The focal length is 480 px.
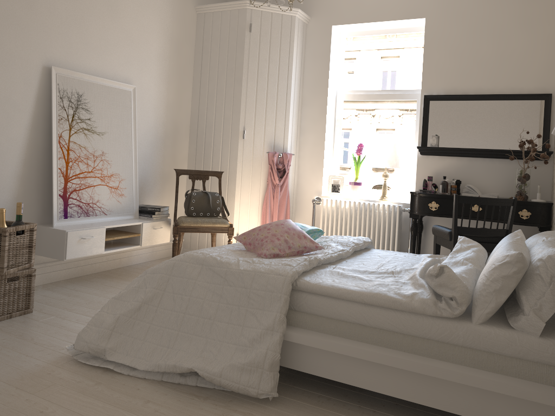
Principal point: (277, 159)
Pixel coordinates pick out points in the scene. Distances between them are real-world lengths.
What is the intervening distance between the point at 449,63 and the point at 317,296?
124 inches

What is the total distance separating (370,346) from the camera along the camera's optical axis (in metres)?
1.94

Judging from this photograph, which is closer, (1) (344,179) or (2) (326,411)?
(2) (326,411)

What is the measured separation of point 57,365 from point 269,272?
1.07 m

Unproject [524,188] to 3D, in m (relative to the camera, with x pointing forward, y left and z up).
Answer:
(3.90, -2.01, -0.24)

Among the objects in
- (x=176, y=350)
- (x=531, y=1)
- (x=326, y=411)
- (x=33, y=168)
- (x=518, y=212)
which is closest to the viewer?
(x=326, y=411)

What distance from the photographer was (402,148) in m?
4.88

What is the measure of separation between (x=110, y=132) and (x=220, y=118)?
3.96ft

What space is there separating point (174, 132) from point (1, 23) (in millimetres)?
1912

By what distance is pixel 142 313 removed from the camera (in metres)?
2.32

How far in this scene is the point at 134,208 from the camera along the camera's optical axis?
4.13 meters

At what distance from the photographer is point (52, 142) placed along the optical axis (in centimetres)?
346

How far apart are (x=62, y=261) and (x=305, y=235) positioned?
6.94 ft

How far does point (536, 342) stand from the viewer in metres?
1.71

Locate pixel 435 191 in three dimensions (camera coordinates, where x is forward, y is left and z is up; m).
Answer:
(4.31, -1.42, -0.28)

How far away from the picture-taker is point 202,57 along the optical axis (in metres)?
4.95

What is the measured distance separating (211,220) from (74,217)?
1.10 m

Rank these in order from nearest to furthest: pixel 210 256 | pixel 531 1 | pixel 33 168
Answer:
pixel 210 256
pixel 33 168
pixel 531 1

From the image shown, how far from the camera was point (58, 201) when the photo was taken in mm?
3460

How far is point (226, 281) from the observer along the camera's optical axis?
88.6 inches

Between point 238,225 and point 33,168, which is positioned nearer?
point 33,168

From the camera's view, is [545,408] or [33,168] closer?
[545,408]

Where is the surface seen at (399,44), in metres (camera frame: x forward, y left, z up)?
(4.97, -1.27, 1.20)
